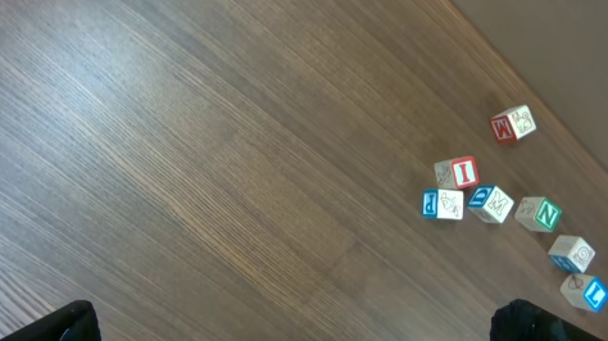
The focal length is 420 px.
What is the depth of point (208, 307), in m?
0.39
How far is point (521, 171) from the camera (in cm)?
49.6
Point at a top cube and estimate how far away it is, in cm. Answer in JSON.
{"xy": [512, 123], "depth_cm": 45.9}
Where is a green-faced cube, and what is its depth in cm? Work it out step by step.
Position in the image: (538, 214)
Endpoints: (529, 228), (546, 199)
Size in pixels = √((546 − 529)² + (228 − 199)²) = 34 px
True size ≈ 3.8 cm
Distance = focal length × true size ÷ size in pixels = 420 × 3.8 ÷ 34 = 46.9 cm
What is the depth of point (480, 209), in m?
0.45
